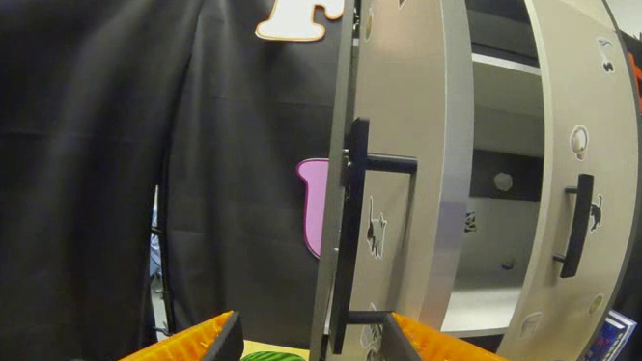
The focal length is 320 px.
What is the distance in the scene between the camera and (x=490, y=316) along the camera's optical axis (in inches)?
15.77

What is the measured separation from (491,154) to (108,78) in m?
0.81

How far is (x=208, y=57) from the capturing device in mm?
724

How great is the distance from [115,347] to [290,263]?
498 millimetres

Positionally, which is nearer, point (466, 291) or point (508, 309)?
point (508, 309)

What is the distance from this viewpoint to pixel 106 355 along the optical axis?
0.43 metres

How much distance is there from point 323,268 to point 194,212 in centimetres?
44.5

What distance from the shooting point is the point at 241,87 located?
0.74m

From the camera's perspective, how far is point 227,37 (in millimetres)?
745

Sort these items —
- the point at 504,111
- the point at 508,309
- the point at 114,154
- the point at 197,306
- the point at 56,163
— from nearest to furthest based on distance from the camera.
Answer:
the point at 56,163
the point at 508,309
the point at 114,154
the point at 504,111
the point at 197,306

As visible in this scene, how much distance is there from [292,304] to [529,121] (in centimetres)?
80.8

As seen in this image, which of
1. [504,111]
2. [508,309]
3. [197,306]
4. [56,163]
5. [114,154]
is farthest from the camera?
[197,306]

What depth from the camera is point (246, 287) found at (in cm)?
76.6

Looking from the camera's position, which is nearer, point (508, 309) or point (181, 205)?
point (508, 309)

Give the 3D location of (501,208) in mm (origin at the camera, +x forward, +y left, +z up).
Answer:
(626, -418, -74)

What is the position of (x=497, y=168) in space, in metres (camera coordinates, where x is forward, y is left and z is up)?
(0.627, -0.406, 0.032)

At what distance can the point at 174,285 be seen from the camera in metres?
0.69

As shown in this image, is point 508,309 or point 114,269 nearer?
point 508,309

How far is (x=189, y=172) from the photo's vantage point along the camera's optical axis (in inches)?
27.51

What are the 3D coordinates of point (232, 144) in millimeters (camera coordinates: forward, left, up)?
(750, 223, 104)

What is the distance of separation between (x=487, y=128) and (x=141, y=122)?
0.75m

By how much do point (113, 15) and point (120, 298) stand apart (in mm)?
639

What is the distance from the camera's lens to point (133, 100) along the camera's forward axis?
51.6 cm
